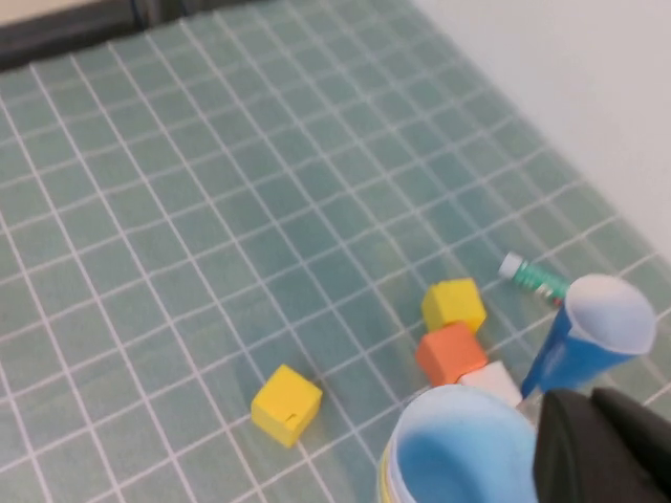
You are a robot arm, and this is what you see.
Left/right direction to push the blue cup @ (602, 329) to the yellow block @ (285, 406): left.
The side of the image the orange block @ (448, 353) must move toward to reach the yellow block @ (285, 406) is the left.
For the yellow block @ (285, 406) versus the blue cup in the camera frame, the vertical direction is down.
